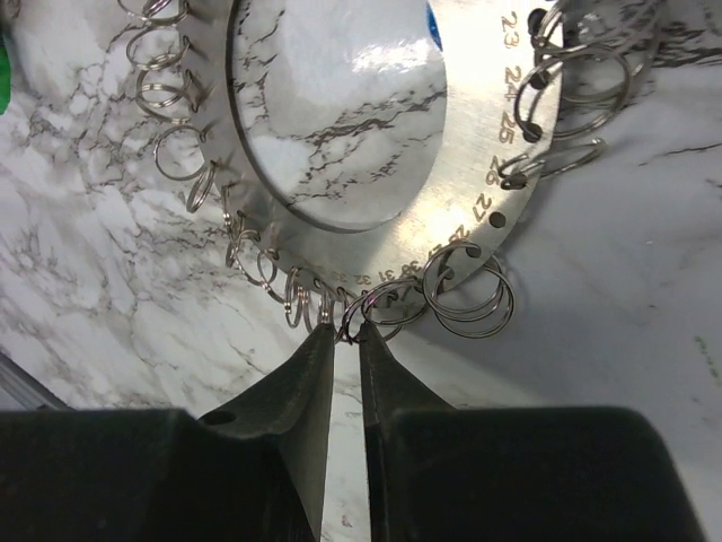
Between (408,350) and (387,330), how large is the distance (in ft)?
0.035

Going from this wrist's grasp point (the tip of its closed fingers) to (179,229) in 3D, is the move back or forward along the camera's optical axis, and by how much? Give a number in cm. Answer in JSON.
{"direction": "forward", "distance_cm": 6.8}

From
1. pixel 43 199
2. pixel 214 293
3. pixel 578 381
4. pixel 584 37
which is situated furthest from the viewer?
pixel 43 199

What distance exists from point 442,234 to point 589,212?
39 millimetres

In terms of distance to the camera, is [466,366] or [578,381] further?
[466,366]

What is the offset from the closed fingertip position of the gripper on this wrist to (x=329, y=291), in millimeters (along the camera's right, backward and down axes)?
(-7, -17, -13)

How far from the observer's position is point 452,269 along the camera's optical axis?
13.0 cm

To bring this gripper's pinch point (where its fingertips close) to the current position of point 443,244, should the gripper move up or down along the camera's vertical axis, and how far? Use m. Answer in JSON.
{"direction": "up", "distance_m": 0.028}

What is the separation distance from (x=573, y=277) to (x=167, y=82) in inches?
6.69

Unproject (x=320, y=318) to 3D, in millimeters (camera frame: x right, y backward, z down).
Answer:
(-17, -175, 18)

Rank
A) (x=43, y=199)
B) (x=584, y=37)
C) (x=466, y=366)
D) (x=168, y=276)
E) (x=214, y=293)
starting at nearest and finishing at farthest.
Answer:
(x=584, y=37), (x=466, y=366), (x=214, y=293), (x=168, y=276), (x=43, y=199)

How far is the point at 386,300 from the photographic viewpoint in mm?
151

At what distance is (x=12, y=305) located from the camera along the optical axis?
477mm

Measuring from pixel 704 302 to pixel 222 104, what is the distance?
0.531 ft

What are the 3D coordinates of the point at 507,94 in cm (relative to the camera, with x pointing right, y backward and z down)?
(3.4, -10.5, -4.3)

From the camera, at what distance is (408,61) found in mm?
118

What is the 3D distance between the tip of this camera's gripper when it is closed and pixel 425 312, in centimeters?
2.7

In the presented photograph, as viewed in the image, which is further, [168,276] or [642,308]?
[168,276]

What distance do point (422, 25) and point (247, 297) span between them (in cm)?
13.7

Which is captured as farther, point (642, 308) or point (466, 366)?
point (466, 366)

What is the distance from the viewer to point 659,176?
95 mm

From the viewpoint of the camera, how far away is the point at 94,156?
24.1cm

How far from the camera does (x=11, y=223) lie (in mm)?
371

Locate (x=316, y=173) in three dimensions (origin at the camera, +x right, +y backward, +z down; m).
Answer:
(-0.016, -0.152, -0.034)

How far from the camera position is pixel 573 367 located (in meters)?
0.123

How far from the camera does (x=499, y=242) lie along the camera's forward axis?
119mm
